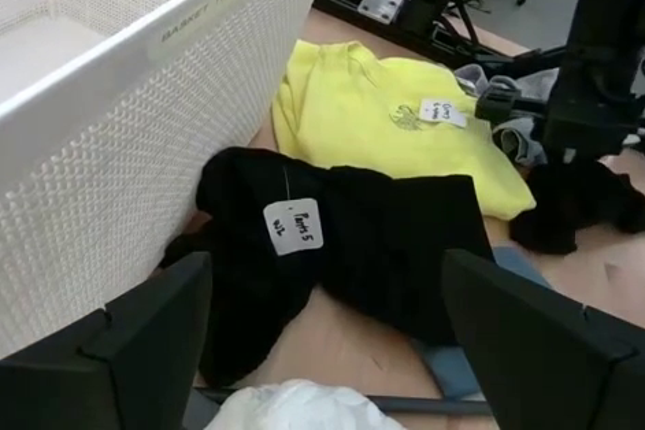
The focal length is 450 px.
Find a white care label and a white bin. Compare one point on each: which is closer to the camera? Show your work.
White care label: pixel (293, 222), depth: about 30.6 cm
White bin: pixel (102, 102), depth: about 12.7 cm
Comparison: 12.7 < 30.6
Closer to the camera: white bin
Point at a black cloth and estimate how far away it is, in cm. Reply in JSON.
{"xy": [588, 196], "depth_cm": 44.6}
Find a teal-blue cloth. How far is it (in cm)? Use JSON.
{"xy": [445, 359], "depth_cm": 31.7}
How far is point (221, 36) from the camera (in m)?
0.19
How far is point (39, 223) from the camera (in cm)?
13.1
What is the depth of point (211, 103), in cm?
23.6
